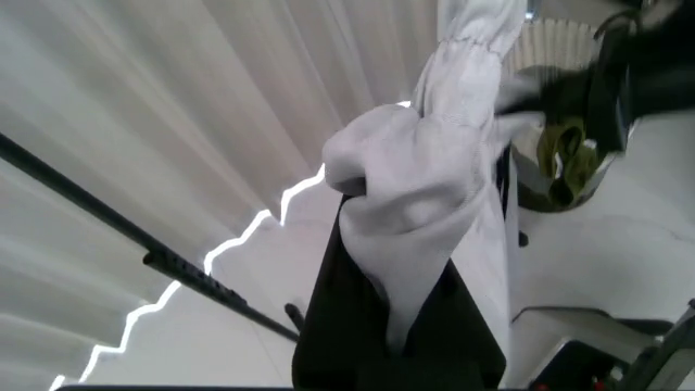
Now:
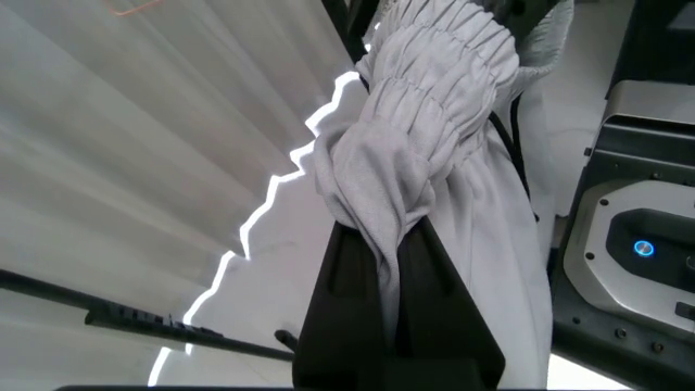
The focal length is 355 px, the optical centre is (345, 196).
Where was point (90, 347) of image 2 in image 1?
[122, 253]
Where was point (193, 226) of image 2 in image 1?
[244, 178]
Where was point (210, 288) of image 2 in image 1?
[239, 237]
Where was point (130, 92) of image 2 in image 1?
[234, 38]
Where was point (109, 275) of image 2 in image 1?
[157, 197]
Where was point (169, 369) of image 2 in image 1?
[179, 296]
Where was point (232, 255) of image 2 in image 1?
[268, 215]
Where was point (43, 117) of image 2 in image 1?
[152, 39]
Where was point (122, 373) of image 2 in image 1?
[139, 284]
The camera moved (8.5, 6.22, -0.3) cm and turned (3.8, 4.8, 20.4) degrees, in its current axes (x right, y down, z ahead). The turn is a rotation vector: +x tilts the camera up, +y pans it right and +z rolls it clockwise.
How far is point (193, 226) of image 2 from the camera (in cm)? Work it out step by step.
Match in image 1: (244, 178)
Lens distortion: small
Corrected for the turn = (244, 178) rotated by (-3.8, -4.8, -20.4) degrees = (216, 244)
Parallax in x = 216 − 193 = 23 px
Pixels from centre = 216 − 345 = -129 px
Depth = (focal length × move right − pixels from centre × move ahead) ÷ parallax = (355 × 8.5 − (-129) × (-0.3)) ÷ 23 = (3017.5 − 38.7) ÷ 23 = 2978.8 ÷ 23 = 129.5 cm
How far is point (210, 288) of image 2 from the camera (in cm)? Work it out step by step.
Match in image 1: (239, 237)
Lens distortion: small
Corrected for the turn = (239, 237) rotated by (-3.8, -4.8, -20.4) degrees = (231, 303)
Parallax in x = 231 − 210 = 21 px
Pixels from centre = 231 − 345 = -114 px
Depth = (focal length × move right − pixels from centre × move ahead) ÷ parallax = (355 × 8.5 − (-114) × (-0.3)) ÷ 21 = (3017.5 − 34.2) ÷ 21 = 2983.3 ÷ 21 = 142.1 cm
